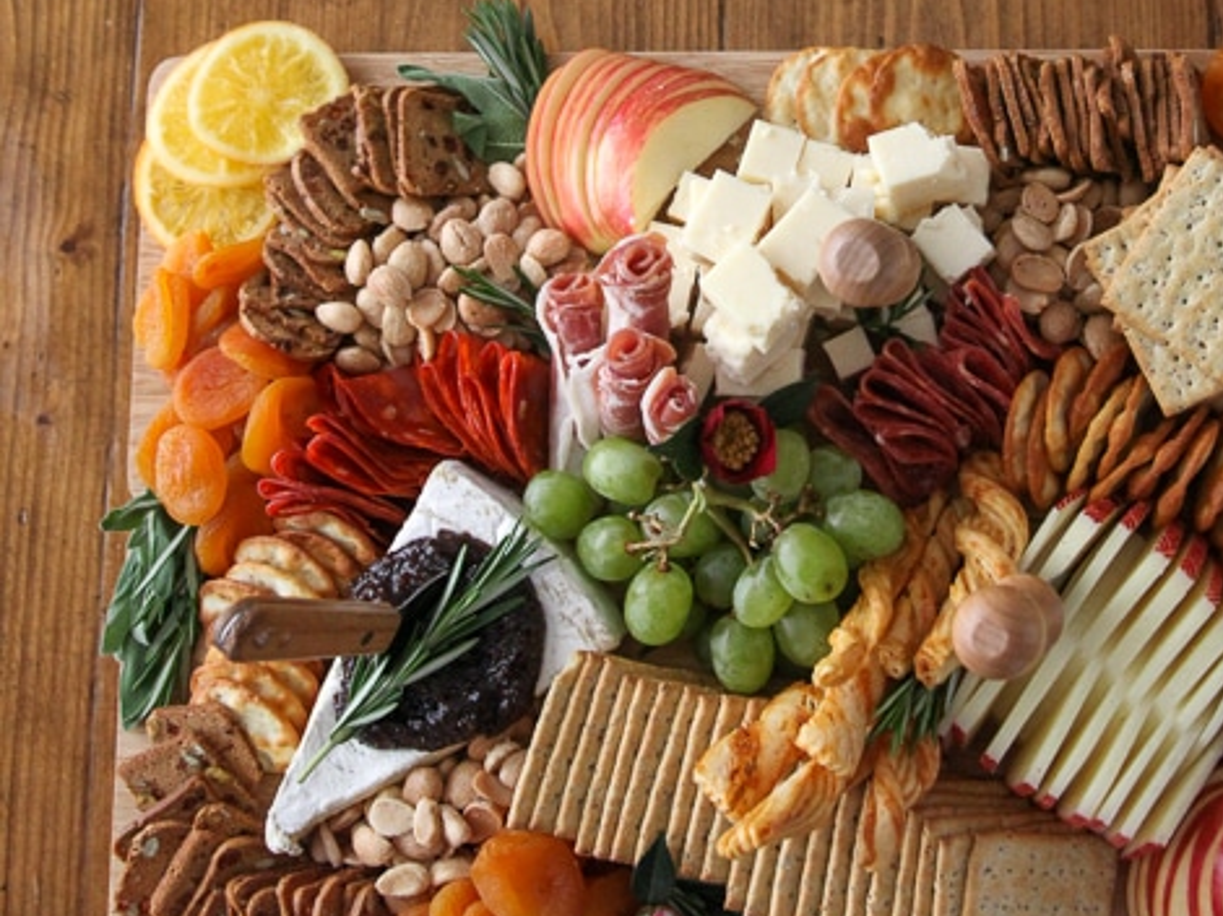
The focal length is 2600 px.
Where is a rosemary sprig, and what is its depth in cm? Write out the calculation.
Pixel: (433, 636)
Edge pixels: (300, 771), (534, 537)
Apparent size = √((534 − 300)² + (771 − 537)²) = 331 px
True size ≈ 11.8 cm
Depth = focal length × true size ÷ apparent size = 2600 × 11.8 ÷ 331 = 92.7 cm
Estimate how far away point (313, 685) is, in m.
0.951
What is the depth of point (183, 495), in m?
0.970
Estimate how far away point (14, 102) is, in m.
1.078
